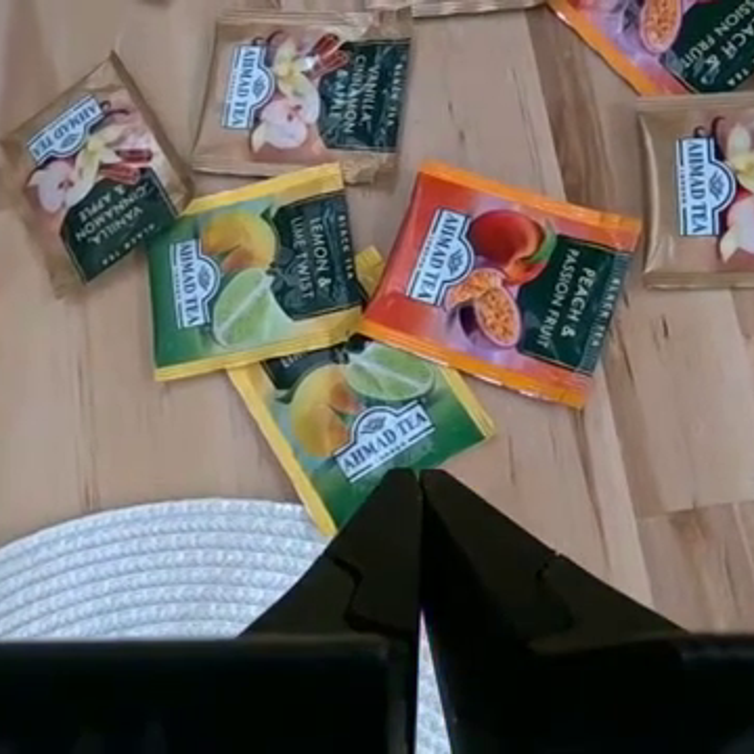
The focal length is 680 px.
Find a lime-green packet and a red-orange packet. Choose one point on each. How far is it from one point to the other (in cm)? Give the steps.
Lime-green packet: pixel (365, 411), depth ≈ 22.1 cm
Red-orange packet: pixel (501, 285), depth ≈ 22.2 cm
Difference across the image ≈ 6.1 cm
Depth difference = 22.2 - 22.1 = 0.1 cm
Total distance = √(difference across the image² + depth difference²) = √(6.1² + 0.1²) = 6.1 cm
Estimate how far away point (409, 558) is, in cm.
7.3
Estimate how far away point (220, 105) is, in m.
0.251
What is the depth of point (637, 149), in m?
0.227
